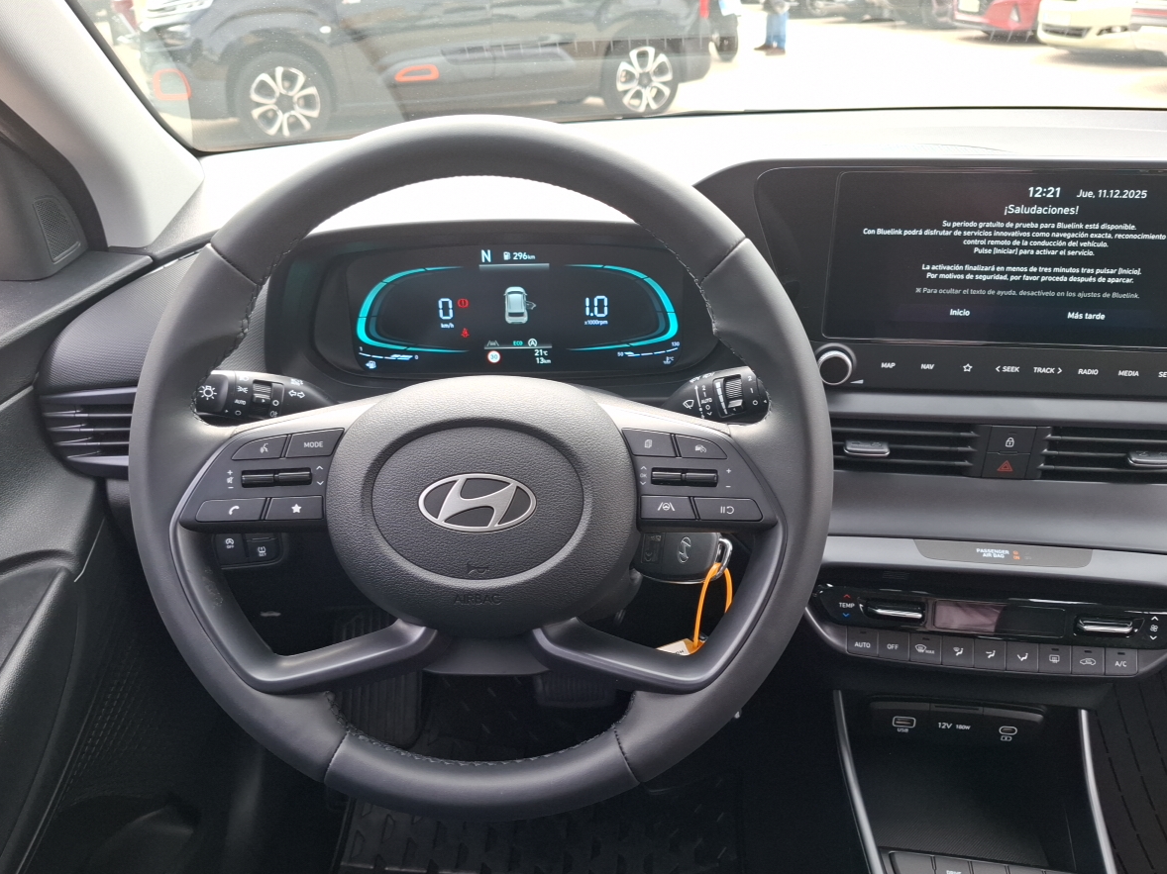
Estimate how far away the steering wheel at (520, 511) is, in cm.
52.0
